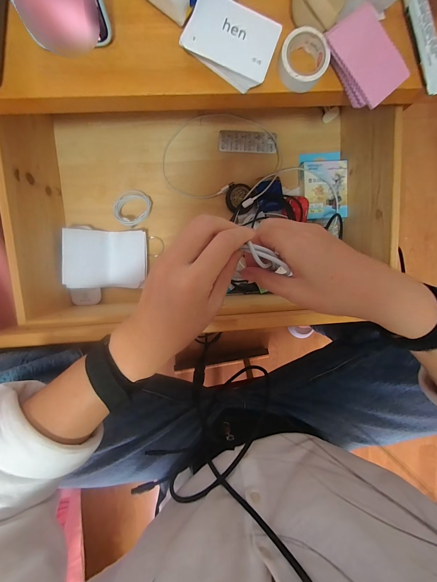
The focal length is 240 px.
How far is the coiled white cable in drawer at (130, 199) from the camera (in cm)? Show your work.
Edge pixels: (113, 208), (152, 208)
Real size ≈ 7.3 cm
Size in the image = 152 - 113 = 39 px
Distance = focal length * real size / size in the image = 240 * 7.3 / 39 = 44.9 cm
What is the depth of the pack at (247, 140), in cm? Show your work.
Edge pixels: (218, 141), (276, 143)
Real size ≈ 11.1 cm
Size in the image = sqrt((276 - 218)^2 + (143 - 141)^2) = 58 px
Distance = focal length * real size / size in the image = 240 * 11.1 / 58 = 45.9 cm
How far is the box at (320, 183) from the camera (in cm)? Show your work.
Edge pixels: (323, 152), (323, 223)
Real size ≈ 13.8 cm
Size in the image = 223 - 152 = 71 px
Distance = focal length * real size / size in the image = 240 * 13.8 / 71 = 46.6 cm
